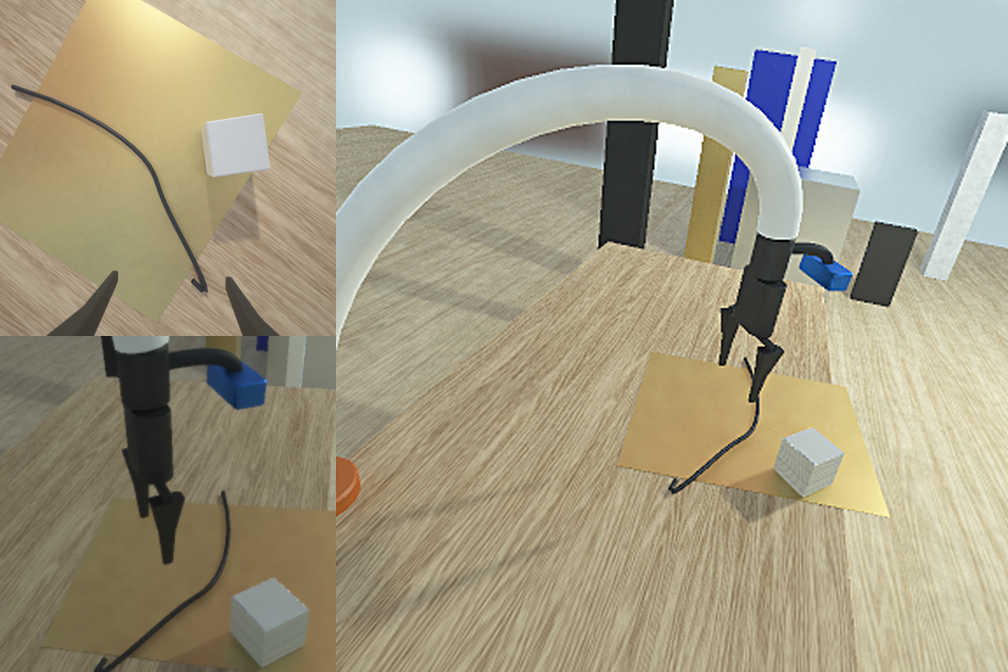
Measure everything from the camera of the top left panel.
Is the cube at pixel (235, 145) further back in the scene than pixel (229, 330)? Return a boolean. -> false
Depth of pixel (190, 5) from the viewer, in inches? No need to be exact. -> 34 inches
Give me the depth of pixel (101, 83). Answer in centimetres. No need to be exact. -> 27 centimetres
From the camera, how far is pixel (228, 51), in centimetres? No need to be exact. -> 26 centimetres
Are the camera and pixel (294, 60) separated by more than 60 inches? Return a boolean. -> false
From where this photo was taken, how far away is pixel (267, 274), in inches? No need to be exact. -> 10 inches
